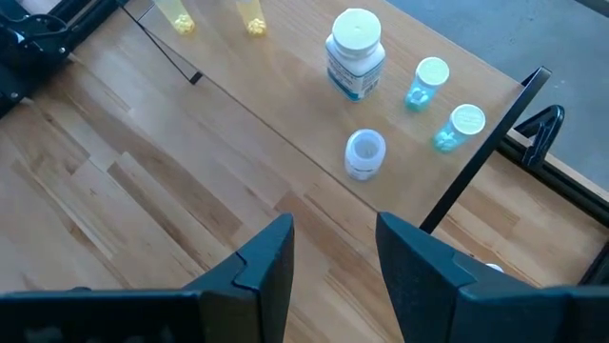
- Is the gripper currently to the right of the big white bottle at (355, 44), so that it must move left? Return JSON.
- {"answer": false}
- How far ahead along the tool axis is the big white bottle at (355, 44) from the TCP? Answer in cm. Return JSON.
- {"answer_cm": 17.2}
